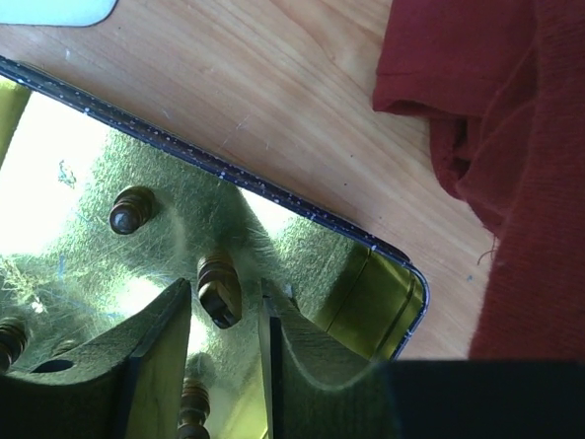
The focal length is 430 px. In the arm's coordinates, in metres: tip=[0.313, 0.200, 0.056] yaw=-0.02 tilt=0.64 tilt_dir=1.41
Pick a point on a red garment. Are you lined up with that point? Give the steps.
Red garment: pixel (565, 44)
Where the gripper would land if it went straight down: (223, 289)
Error right in the image ≈ 0.043 m
Error up in the image ≈ 0.066 m
Image right, in the arm's axes = (cos(yaw), sin(yaw)) = (cos(-0.02), sin(-0.02)) = (1.000, -0.020)
Image up, in the arm's axes = (-sin(yaw), cos(yaw)) = (0.020, 1.000)
Move = error right · image right + error up · image up = 0.043 · (1.000, -0.020) + 0.066 · (0.020, 1.000) = (0.044, 0.065) m
Goal = tip + move = (0.313, 0.200) + (0.044, 0.065) = (0.357, 0.265) m
Distance to move = √(0.044² + 0.065²) = 0.078 m
Lined up (within 0.02 m)? 0.078 ≥ 0.02, so no
